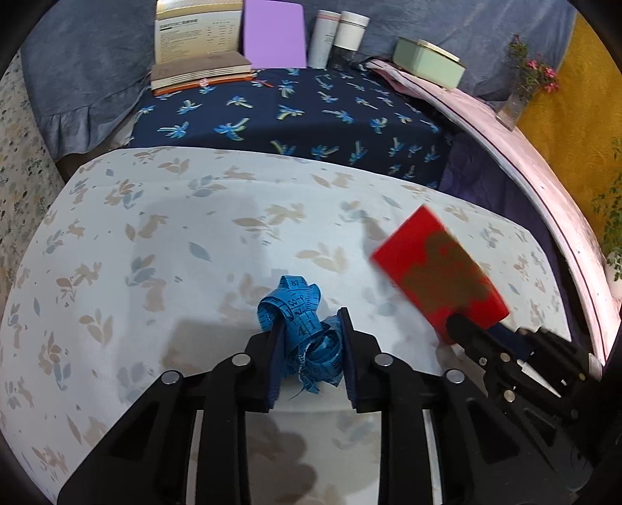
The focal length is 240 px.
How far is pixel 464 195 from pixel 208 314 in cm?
69.2

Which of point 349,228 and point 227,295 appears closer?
point 227,295

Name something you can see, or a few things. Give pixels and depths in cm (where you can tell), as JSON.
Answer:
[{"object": "floral white tablecloth", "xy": [175, 241], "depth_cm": 14.4}, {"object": "flower vase", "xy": [525, 93]}, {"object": "bundled blue measuring tape", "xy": [301, 323], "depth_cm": 10.3}]

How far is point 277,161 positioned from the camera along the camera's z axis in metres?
0.205

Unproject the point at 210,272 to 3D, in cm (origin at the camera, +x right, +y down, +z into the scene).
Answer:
(-6.2, 1.3, 13.8)

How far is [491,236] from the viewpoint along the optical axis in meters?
0.213

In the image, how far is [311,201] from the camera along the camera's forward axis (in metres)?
0.184

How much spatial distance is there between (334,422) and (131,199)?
22.0 cm

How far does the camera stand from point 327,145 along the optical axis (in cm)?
37.3

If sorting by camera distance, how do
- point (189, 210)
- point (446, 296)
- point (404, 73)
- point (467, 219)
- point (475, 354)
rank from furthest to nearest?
point (404, 73), point (467, 219), point (189, 210), point (446, 296), point (475, 354)

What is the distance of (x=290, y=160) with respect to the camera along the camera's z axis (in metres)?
0.208

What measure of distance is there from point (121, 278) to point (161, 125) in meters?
0.256

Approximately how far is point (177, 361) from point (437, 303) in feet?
0.524

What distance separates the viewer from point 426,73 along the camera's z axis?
0.472m

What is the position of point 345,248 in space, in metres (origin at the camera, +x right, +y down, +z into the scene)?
(0.023, -0.003, 0.166)

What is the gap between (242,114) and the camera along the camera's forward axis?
0.297m

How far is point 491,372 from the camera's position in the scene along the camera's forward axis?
0.300 feet

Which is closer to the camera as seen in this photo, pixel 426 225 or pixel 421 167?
pixel 426 225
